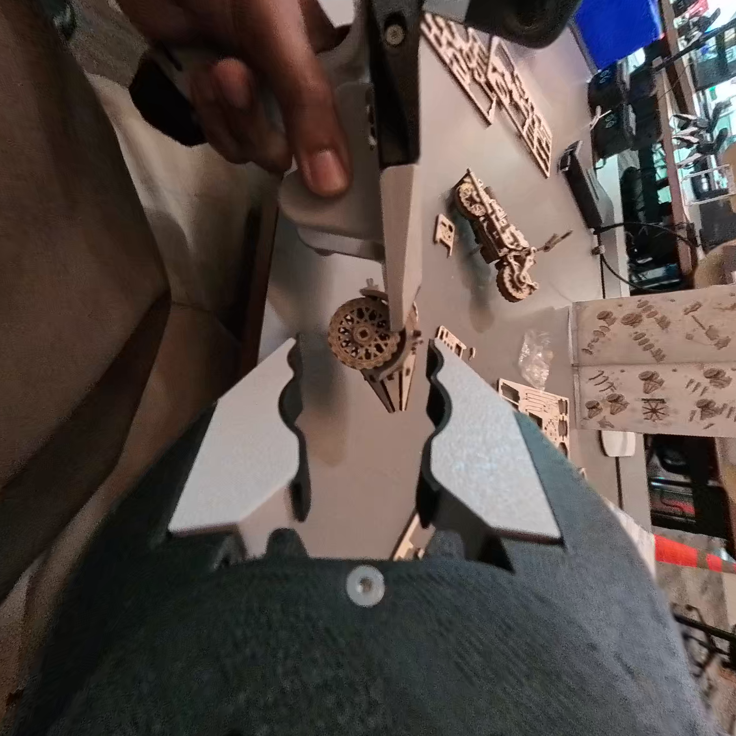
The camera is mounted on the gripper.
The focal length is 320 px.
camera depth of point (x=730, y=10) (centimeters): 189.8
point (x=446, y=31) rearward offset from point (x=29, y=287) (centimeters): 21.2
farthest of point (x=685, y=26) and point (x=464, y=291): point (x=685, y=26)
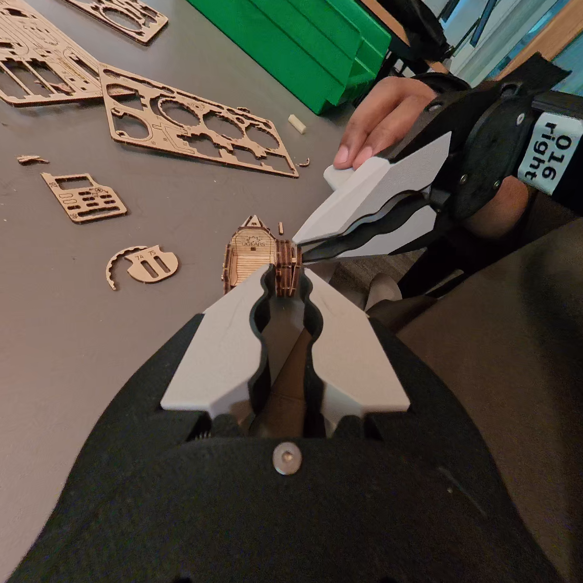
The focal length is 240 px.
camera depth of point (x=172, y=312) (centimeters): 14.0
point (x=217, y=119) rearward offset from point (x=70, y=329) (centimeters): 13.4
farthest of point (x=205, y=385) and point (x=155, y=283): point (x=155, y=283)
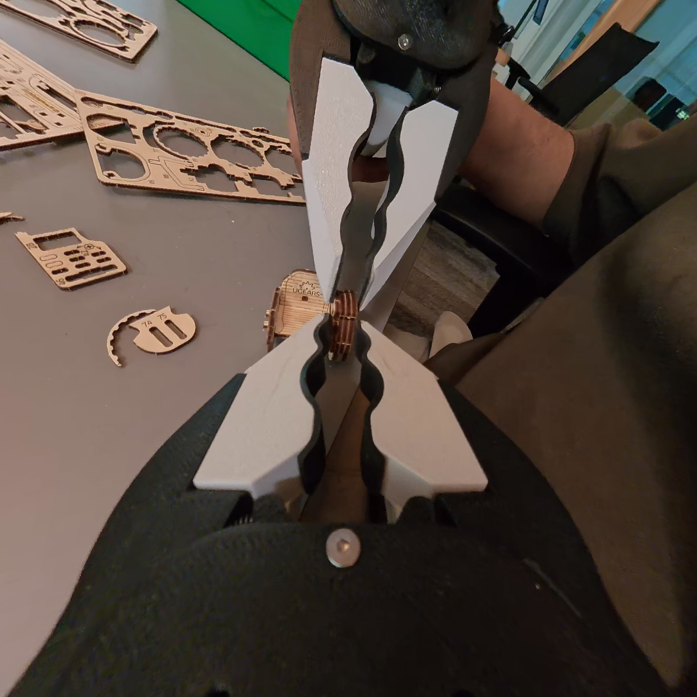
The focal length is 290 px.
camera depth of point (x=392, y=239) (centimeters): 14.0
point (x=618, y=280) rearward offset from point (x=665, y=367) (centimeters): 5.0
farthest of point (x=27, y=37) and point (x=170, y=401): point (x=27, y=37)
